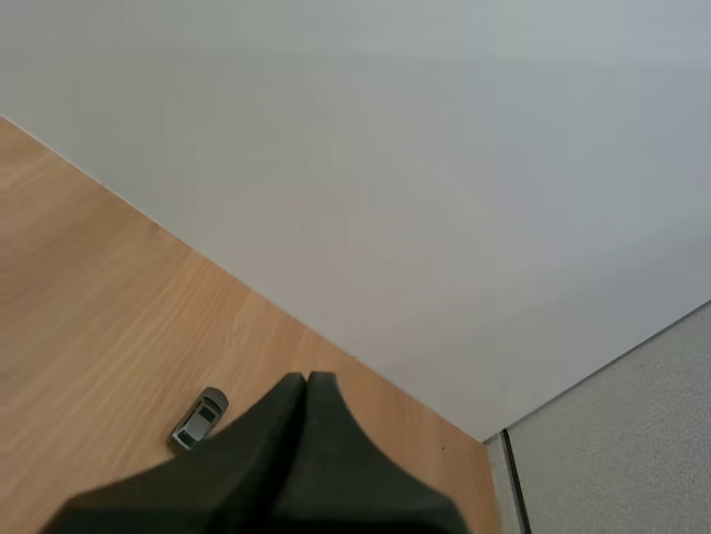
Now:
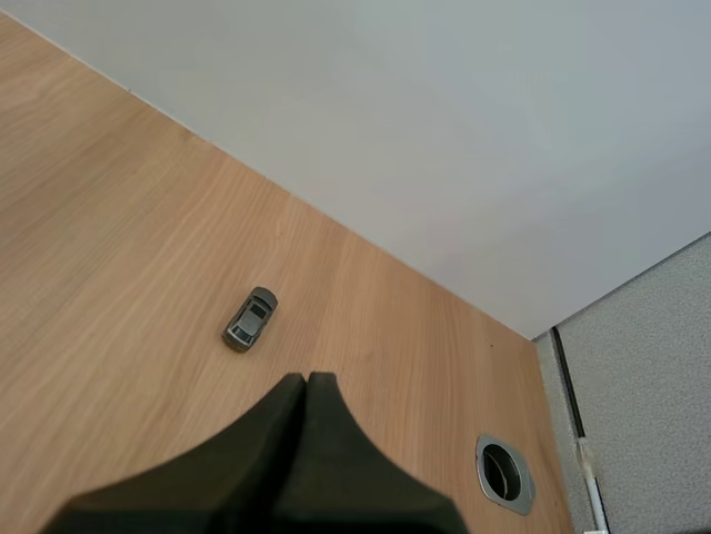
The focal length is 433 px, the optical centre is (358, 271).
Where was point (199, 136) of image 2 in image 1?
[166, 230]
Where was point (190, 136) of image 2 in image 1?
[157, 230]
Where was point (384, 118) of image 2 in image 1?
[346, 227]
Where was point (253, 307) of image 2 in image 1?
[203, 410]
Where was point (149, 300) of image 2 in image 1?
[93, 401]
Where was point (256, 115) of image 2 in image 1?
[224, 215]
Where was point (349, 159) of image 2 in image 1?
[310, 261]
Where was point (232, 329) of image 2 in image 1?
[178, 434]
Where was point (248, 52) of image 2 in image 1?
[222, 161]
